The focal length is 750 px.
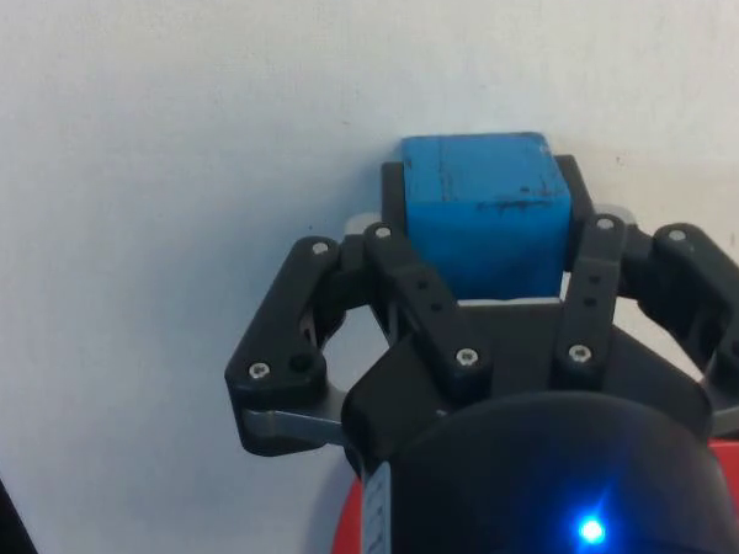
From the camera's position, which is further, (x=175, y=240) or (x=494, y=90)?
(x=175, y=240)

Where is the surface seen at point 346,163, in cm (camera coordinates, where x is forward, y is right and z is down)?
(27.2, -0.8, -4.1)

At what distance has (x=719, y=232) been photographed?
287 millimetres

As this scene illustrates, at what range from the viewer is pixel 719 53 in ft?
0.82

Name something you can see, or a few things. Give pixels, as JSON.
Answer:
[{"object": "large blue block", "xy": [483, 212]}]

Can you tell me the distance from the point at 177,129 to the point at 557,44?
5.20 inches

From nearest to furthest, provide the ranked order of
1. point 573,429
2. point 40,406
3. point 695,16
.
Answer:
1. point 573,429
2. point 695,16
3. point 40,406

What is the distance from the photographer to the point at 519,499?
0.10m

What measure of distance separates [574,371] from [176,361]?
224 millimetres

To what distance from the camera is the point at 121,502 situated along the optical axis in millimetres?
371

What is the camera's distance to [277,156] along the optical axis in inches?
10.65

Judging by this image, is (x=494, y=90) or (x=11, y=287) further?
(x=11, y=287)

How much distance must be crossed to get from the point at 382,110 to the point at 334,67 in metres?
0.02

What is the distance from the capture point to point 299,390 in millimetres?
152

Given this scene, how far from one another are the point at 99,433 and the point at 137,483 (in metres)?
0.04

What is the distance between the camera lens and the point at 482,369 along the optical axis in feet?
0.44

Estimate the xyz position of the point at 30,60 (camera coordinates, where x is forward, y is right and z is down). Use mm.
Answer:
(252, -112, -71)

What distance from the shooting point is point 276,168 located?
0.895 feet
